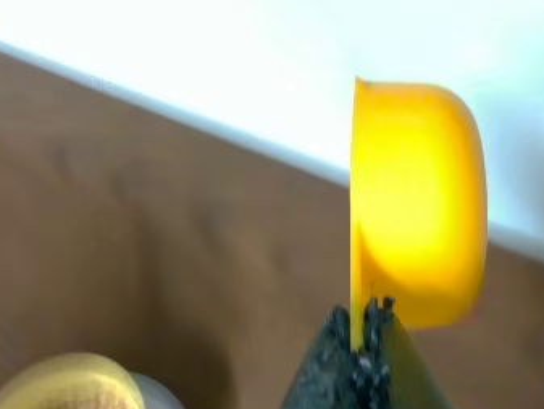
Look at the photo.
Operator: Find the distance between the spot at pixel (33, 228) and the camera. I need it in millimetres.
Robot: 567 mm
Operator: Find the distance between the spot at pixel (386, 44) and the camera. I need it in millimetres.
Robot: 378 mm
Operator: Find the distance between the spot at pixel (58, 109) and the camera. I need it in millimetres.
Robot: 659 mm
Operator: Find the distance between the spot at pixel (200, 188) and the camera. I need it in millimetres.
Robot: 568 mm
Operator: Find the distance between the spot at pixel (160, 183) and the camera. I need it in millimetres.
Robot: 577 mm
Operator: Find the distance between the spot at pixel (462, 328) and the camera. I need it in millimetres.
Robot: 448 mm
